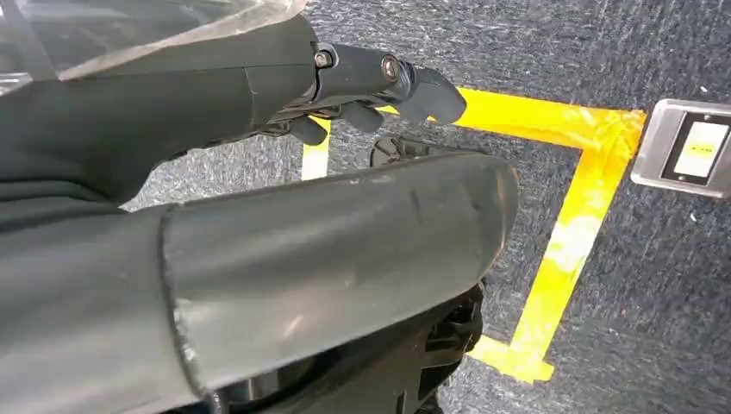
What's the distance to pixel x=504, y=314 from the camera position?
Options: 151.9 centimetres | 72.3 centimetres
72.3 centimetres
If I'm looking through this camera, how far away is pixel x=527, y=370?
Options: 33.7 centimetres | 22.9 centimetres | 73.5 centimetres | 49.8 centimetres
73.5 centimetres
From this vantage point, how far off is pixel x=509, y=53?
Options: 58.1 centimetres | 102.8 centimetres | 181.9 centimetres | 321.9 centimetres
58.1 centimetres
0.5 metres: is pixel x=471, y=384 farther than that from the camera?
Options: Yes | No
Yes
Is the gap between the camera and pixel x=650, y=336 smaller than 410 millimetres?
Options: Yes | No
No
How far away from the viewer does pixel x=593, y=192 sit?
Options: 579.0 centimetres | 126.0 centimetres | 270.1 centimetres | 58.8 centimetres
58.8 centimetres
